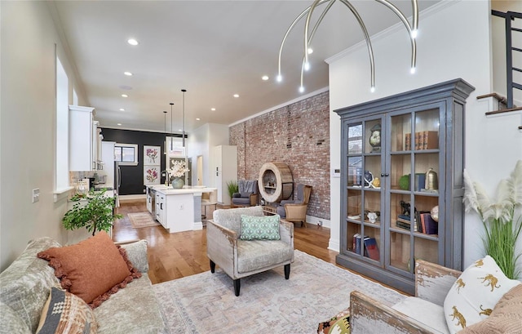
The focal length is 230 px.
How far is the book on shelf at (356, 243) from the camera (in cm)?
309.8
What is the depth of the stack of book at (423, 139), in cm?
249.6
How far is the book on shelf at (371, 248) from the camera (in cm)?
294.5
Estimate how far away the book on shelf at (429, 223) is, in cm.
246.1
